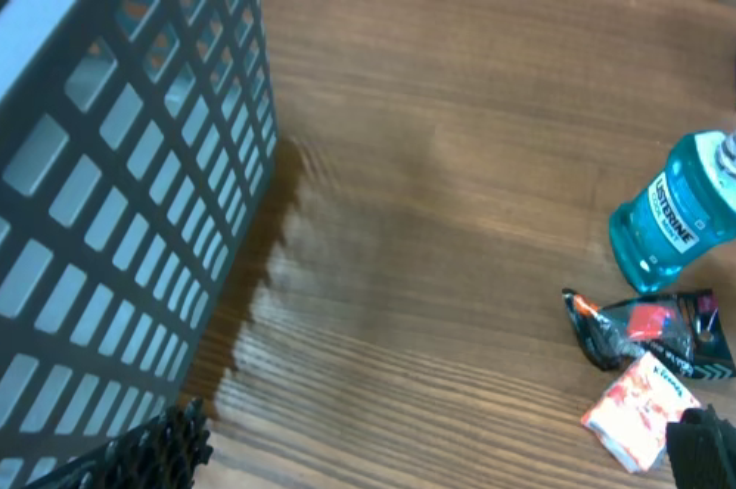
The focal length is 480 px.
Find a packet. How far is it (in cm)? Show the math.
Position in the image: (662, 324)
Edges: (575, 333), (723, 334)
Size in pixels = √((723 - 575)² + (334 - 333)²) = 148 px
Physical size ≈ 12.5 cm
Depth = focal length × physical size / size in pixels = 480 × 12.5 / 148 = 40.5 cm
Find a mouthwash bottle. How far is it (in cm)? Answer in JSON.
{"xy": [695, 208], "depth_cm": 31.7}
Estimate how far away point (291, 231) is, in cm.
41.1
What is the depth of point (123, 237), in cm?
21.3
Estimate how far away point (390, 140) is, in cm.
45.6
